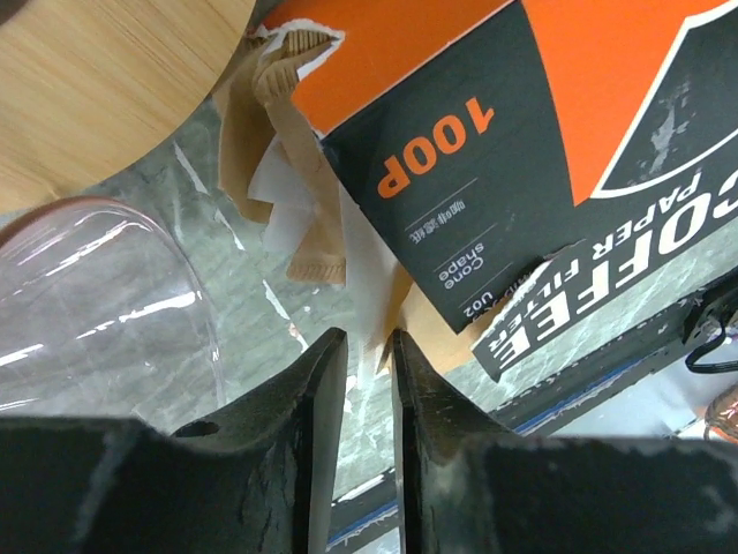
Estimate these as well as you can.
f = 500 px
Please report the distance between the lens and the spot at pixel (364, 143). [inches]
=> Approximately 3.4 in.
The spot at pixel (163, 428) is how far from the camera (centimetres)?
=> The depth is 20.4 cm.
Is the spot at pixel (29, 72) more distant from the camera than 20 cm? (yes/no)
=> no
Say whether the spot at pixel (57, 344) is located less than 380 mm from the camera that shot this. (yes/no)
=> yes
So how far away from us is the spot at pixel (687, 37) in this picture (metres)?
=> Roughly 0.095 m.
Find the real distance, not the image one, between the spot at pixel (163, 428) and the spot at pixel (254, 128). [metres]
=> Approximately 0.144 m.
